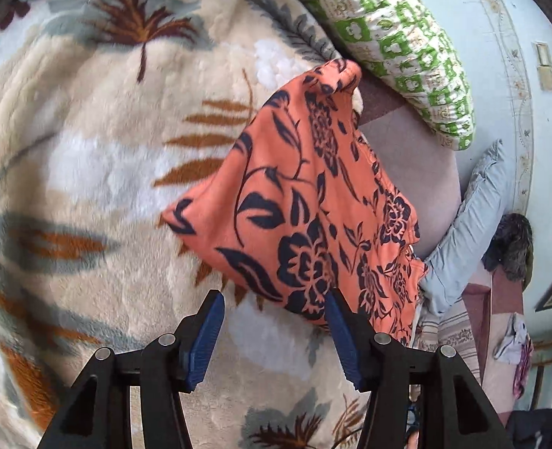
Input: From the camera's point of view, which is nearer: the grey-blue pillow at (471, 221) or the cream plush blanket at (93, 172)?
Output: The cream plush blanket is nearer the lens.
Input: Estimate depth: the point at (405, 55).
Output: I'd estimate 226 mm.
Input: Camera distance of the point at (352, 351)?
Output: 75 mm, roughly.
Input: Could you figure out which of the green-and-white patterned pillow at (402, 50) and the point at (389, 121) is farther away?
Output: The point at (389, 121), it's more distant.
